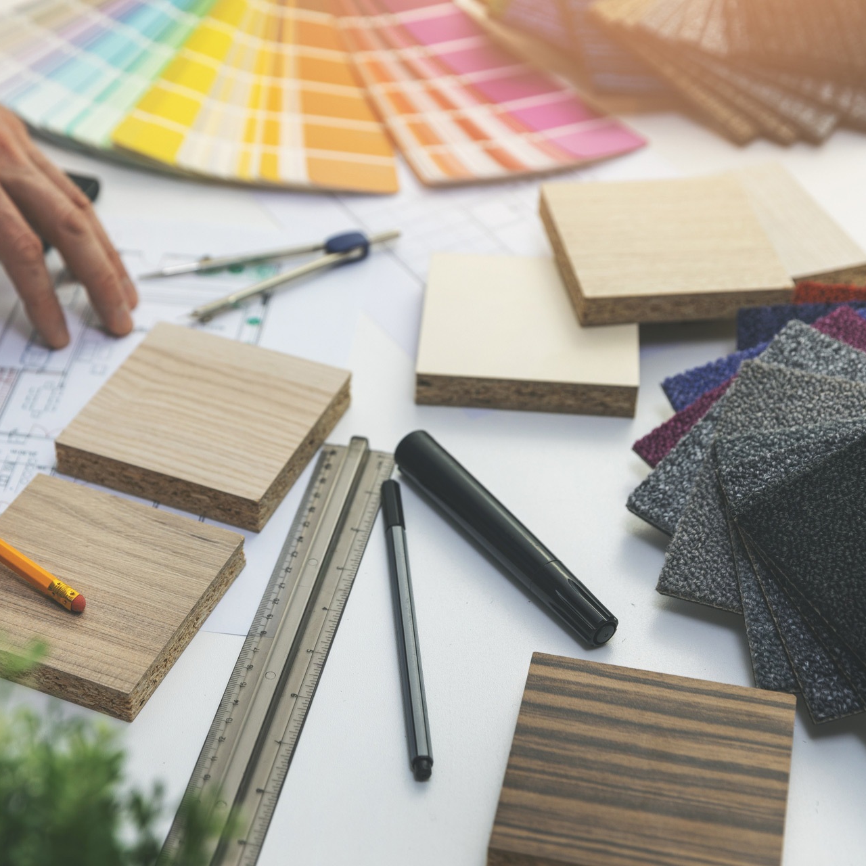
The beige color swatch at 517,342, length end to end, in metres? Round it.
about 0.11 m
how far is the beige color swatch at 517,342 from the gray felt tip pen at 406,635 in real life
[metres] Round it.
about 0.18 m
